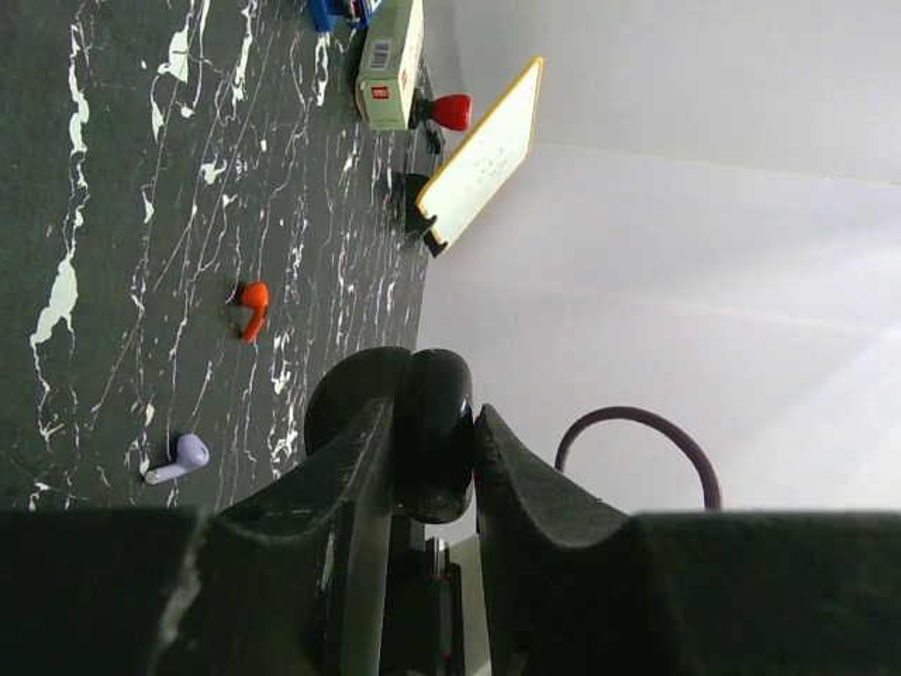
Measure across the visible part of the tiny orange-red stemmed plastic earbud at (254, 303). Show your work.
Actual size ≈ 3.1 cm
Endpoints: (254, 283), (254, 340)
Size in the image = 340 − 283 = 57 px
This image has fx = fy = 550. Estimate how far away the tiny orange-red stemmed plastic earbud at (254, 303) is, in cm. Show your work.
Distance = focal length × actual size ÷ size in the image = 550 × 3.1 ÷ 57 = 29.9 cm
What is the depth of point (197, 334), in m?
0.26
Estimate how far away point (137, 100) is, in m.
0.20
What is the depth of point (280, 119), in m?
0.31
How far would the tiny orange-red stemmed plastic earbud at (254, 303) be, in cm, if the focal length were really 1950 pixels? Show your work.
Distance = focal length × actual size ÷ size in the image = 1950 × 3.1 ÷ 57 = 106.1 cm
